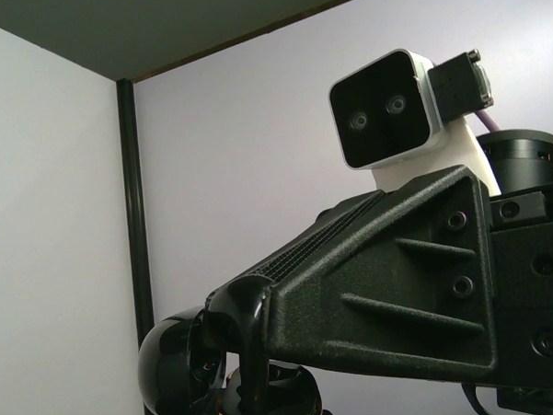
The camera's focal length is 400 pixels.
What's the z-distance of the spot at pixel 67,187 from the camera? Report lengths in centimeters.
About 77.8 centimeters
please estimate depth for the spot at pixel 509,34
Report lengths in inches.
About 25.7 inches
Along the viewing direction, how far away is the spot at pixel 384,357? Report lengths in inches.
About 3.7 inches
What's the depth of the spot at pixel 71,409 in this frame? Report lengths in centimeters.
About 71.0 centimeters
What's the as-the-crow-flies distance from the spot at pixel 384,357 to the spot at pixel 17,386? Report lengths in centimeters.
About 74.1 centimeters
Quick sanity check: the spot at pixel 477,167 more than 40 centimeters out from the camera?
No
